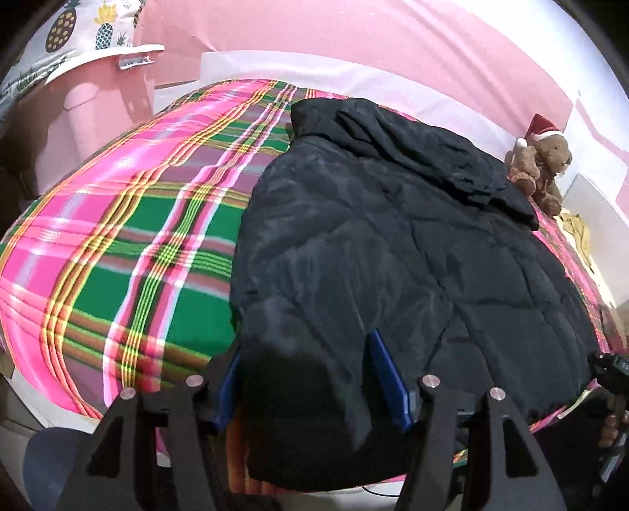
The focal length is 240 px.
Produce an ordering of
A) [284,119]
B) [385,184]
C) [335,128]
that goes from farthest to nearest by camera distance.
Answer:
[284,119]
[335,128]
[385,184]

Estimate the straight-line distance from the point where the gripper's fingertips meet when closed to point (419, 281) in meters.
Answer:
0.073

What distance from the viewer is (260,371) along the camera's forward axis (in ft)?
0.301

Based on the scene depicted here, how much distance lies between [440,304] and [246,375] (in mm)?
118

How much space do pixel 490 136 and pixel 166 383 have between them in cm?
125.9

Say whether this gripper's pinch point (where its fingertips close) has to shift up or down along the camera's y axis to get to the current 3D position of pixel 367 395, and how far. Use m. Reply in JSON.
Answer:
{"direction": "down", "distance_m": 0.021}

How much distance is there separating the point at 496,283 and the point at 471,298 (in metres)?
0.040

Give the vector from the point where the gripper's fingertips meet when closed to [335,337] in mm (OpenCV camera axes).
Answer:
(12, -3, -20)

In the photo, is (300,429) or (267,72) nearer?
(300,429)

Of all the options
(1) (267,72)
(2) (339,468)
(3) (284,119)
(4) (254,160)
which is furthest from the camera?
(1) (267,72)

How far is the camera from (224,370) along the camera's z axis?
0.078m

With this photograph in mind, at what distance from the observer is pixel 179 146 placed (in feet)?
0.800

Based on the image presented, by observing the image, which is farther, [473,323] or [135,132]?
[135,132]

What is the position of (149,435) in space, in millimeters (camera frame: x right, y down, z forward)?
(-49, 51, 48)

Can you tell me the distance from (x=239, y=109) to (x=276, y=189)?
1.262 ft

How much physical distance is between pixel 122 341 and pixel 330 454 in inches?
4.58

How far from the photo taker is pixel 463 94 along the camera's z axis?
0.632 metres

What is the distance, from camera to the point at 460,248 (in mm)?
164

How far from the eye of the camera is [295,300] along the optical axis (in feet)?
0.362

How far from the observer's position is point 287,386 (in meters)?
0.092

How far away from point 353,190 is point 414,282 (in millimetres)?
80

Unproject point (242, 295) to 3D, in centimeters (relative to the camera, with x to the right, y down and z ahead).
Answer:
(-3.1, 1.2, 10.8)

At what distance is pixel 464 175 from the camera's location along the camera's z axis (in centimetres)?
25.7

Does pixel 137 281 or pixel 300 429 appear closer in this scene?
pixel 300 429

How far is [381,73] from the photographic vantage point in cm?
64.5

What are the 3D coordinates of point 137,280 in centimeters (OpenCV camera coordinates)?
(-10.4, 0.6, 11.8)

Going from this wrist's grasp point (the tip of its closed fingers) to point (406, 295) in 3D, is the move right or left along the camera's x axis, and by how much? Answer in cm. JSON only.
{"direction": "right", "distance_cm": 5.5}
